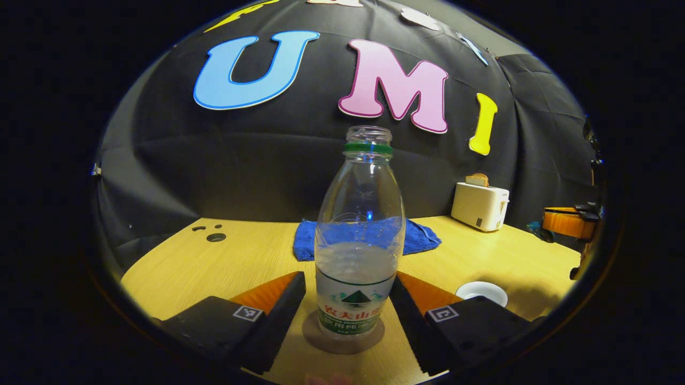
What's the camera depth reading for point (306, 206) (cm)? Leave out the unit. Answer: 42.6
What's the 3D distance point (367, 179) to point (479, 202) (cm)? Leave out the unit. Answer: 53.6
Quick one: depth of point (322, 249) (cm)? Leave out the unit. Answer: 10.1
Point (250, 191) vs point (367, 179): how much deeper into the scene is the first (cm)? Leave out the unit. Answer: 28.8
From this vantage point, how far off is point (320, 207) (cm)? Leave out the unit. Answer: 43.4
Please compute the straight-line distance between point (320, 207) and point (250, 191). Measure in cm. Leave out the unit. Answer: 18.5
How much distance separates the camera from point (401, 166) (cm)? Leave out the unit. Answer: 44.5
